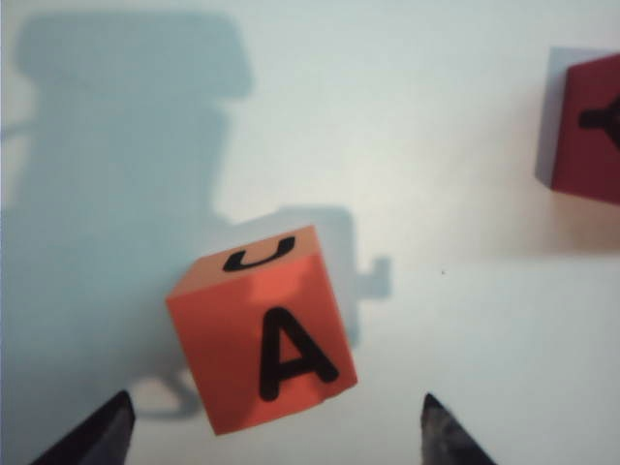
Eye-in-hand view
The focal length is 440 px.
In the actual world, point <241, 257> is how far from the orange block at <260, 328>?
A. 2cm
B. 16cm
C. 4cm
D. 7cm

C.

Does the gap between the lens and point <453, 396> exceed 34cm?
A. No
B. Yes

A.

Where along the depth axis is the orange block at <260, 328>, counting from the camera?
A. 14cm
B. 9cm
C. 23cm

A.

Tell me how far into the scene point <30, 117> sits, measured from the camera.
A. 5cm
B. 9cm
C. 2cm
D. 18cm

D.

